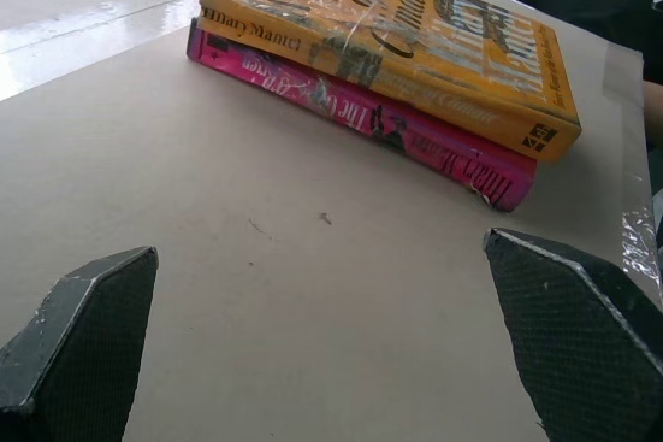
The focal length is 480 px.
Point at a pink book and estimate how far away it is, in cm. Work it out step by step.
Pixel: (374, 122)
Opposite edges: (187, 45), (528, 190)
Span in pixels = √((528 - 187)² + (190 - 45)²) = 371 px
Physical span ≈ 21.2 cm
Depth = focal length · physical span / span in pixels = 480 · 21.2 / 371 = 27.4 cm
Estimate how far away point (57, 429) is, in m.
0.061
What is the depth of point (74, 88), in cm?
23.6
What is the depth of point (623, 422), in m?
0.062
